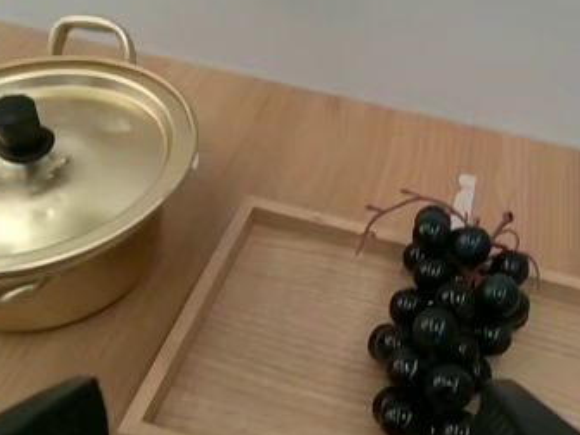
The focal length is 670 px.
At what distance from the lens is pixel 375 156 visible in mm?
470

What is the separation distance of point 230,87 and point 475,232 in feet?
0.84

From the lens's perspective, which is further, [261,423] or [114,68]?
[114,68]

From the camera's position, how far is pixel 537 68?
0.45m

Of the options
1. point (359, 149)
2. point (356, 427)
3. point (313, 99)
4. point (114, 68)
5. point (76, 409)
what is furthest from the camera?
point (313, 99)

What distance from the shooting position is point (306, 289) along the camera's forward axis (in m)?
0.38

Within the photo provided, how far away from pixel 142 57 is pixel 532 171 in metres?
0.32

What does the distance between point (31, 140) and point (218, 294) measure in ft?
0.40

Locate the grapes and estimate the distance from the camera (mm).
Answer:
[447,339], 291 mm

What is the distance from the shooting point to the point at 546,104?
0.46 m

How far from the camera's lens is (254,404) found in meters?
0.33

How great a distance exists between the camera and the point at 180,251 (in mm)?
409

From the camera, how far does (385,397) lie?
11.87 inches

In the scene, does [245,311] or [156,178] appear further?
[245,311]

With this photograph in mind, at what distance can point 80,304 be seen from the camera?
1.168 feet

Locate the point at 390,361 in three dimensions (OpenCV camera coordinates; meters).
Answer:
(0.045, 0.064, 0.295)

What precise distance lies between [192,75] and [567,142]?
29.0 centimetres

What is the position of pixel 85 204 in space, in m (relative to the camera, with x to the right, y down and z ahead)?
(-0.095, -0.006, 0.329)
